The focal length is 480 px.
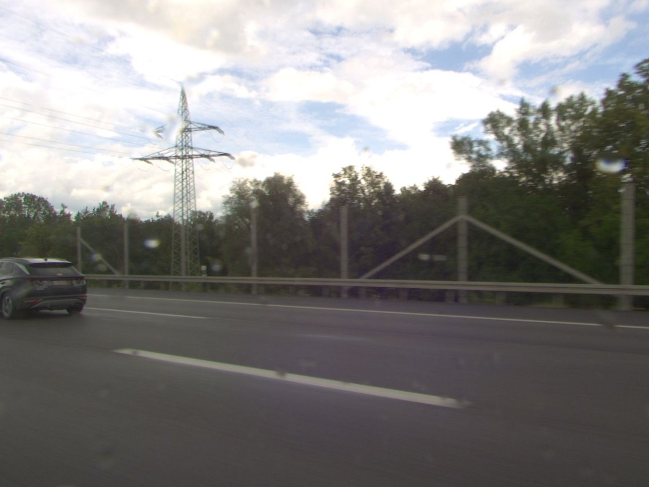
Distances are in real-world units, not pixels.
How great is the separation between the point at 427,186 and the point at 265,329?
48.2 meters

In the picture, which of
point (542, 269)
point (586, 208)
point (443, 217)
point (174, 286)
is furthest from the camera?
point (443, 217)

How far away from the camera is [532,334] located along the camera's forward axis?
9.55 metres

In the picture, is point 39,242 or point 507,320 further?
point 39,242

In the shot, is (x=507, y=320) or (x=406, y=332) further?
(x=507, y=320)

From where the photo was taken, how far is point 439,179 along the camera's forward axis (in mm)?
55348

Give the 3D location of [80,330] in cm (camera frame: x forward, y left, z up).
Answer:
(1076, 528, -183)

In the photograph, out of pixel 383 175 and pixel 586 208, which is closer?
pixel 586 208

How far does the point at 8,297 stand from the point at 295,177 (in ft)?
149

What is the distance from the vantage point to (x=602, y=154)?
34101 millimetres

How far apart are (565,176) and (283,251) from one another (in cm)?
2896

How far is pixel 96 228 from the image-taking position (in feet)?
264

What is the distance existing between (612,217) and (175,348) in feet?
114

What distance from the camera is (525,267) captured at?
38448 millimetres

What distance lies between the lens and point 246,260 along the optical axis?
51981 mm

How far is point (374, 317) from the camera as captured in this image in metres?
12.8

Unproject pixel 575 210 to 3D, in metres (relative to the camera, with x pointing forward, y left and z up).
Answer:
(40.25, -21.99, 2.78)

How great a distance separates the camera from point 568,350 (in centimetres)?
769

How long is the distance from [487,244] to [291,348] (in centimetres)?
3342

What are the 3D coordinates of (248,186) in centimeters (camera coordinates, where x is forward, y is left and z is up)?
(5499, 842, 613)

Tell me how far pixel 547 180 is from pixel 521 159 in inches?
186

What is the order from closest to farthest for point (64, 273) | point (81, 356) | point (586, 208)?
1. point (81, 356)
2. point (64, 273)
3. point (586, 208)

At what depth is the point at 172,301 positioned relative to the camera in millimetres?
18791
